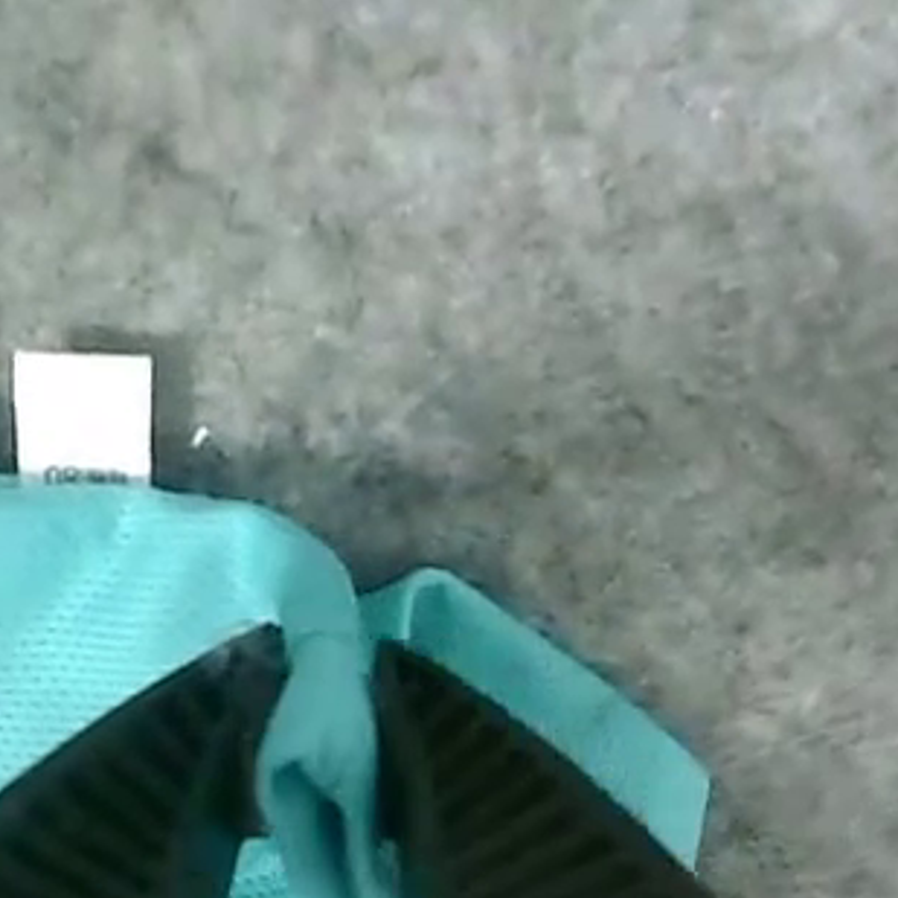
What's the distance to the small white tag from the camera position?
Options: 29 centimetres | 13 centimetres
13 centimetres
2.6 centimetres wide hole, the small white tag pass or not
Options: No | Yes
Yes
